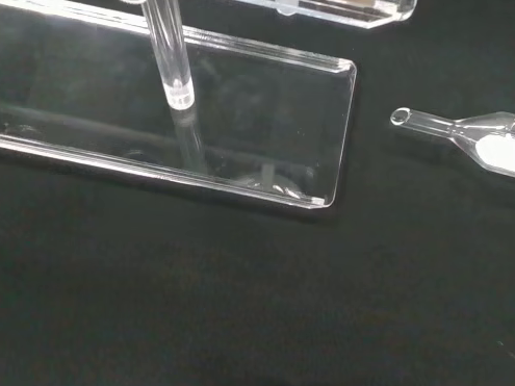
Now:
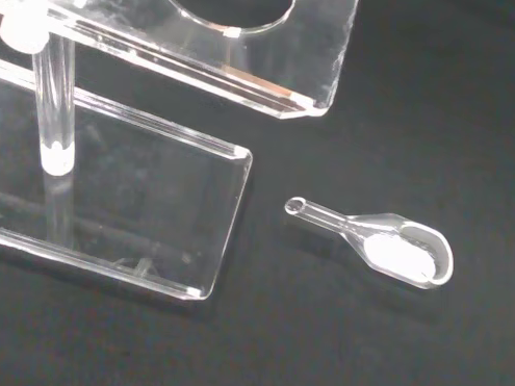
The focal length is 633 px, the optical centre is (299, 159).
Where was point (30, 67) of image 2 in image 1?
[141, 14]
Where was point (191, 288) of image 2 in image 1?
[316, 198]
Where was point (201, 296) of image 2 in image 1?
[325, 204]
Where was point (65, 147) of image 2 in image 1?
[184, 83]
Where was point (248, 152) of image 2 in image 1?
[351, 63]
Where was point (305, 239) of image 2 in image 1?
[417, 143]
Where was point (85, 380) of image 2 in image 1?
[233, 285]
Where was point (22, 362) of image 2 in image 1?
[179, 274]
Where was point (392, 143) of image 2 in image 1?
[500, 34]
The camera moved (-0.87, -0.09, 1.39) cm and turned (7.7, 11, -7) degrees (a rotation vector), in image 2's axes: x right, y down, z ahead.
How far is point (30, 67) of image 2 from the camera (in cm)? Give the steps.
Match in image 1: (141, 14)
Lens distortion: small
With the camera's turn undone = (141, 14) rotated by (-7.7, -11, 7) degrees = (25, 68)
Disparity in x = 25 − 30 = -5 px, too small to triangulate
Estimated depth ≈ 36.4 cm
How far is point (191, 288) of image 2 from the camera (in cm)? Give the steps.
Match in image 1: (316, 198)
Lens distortion: small
With the camera's turn undone = (316, 198) rotated by (-7.7, -11, 7) degrees = (182, 280)
Disparity in x = 182 − 191 = -9 px, too small to triangulate
Estimated depth ≈ 33.7 cm
